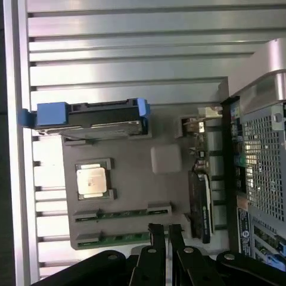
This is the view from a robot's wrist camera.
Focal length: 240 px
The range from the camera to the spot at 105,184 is 35.3 cm.
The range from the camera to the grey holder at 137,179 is 36.4 cm.
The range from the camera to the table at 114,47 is 38.5 cm.
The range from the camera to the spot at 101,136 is 31.4 cm.
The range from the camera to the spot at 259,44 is 37.9 cm.
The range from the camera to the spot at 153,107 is 37.8 cm.
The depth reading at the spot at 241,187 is 33.6 cm.
